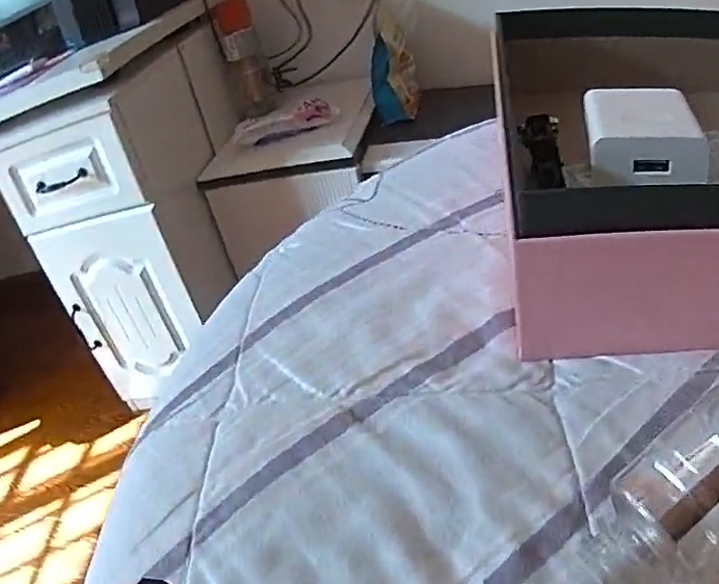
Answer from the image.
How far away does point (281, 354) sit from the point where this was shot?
Approx. 220 mm.
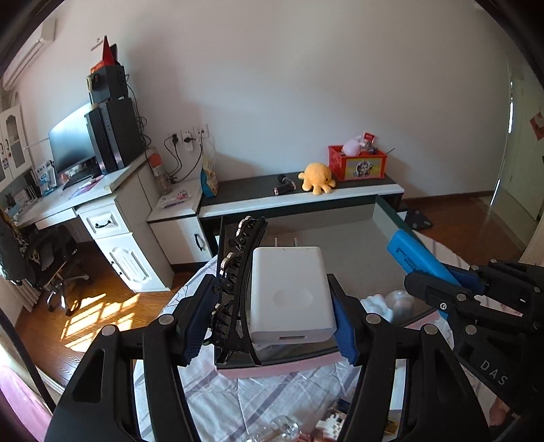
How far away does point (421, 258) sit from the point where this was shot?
Approx. 114 mm.
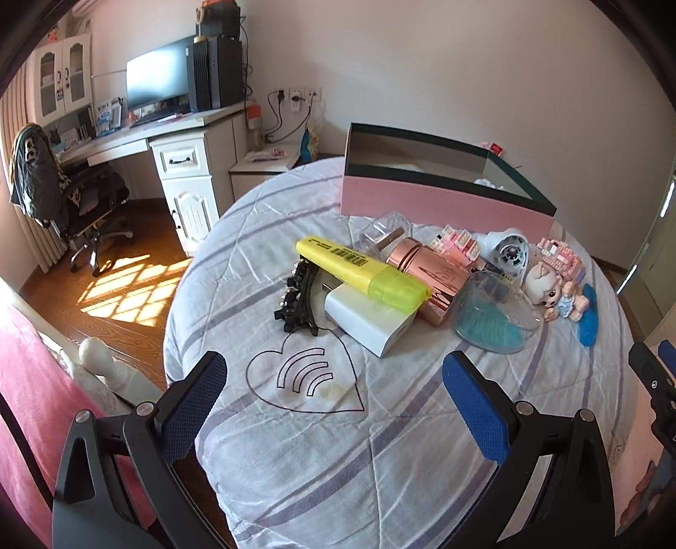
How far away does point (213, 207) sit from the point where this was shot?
Approx. 1042 mm.
